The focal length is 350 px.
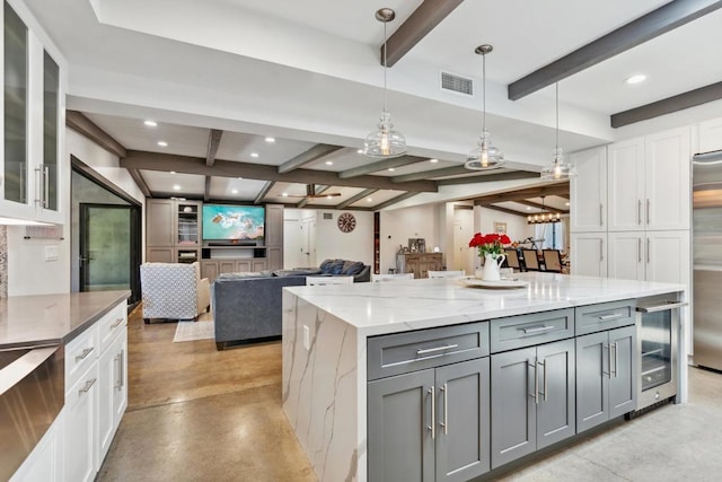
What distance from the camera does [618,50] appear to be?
245cm

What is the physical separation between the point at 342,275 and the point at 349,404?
3.44 m

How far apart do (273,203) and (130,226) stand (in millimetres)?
4059

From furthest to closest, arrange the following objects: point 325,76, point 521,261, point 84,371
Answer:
point 521,261 > point 325,76 > point 84,371

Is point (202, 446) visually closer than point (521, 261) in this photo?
Yes

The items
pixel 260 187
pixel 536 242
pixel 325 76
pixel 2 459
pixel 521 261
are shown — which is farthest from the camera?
pixel 536 242

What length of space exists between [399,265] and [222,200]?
5.53 meters

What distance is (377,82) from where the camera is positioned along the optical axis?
264cm

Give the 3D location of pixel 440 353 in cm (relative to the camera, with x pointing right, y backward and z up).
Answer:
(37, -162, -52)

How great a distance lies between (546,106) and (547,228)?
37.6ft

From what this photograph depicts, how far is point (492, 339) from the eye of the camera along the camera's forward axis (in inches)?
70.1

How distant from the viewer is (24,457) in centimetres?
100

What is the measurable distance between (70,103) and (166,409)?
2.32 metres

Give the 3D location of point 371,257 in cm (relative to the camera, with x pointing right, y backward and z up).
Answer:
(35, -1133, -55)

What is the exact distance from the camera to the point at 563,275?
355 centimetres

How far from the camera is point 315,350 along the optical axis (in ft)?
6.30

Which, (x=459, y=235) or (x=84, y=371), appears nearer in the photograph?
(x=84, y=371)

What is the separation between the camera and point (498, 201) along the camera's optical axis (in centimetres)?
912

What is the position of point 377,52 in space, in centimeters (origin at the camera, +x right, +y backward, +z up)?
(12, -260, 140)

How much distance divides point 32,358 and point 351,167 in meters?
5.60

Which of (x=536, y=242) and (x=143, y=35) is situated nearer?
(x=143, y=35)

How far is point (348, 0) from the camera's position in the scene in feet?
6.93

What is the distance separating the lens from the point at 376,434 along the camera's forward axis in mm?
1460
